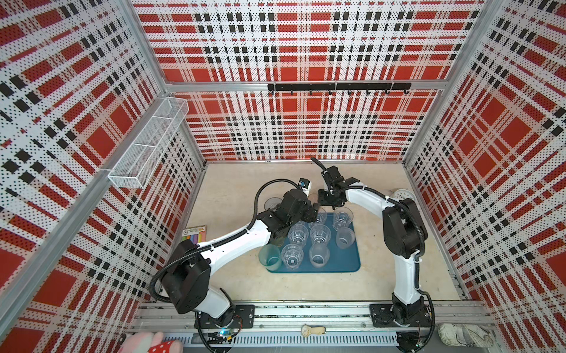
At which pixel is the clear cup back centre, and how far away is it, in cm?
(319, 235), 92.9 cm
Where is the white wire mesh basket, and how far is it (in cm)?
(133, 169), 69.2 cm
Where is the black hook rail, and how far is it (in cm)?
(310, 87), 89.3 cm
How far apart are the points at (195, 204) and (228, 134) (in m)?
0.40
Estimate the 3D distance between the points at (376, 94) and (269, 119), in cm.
50.8
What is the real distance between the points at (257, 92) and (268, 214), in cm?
60.4
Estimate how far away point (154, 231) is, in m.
0.86
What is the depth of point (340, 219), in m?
0.97
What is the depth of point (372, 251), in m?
0.90
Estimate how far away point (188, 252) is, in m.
0.44
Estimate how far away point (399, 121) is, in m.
1.08
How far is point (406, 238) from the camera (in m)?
0.54
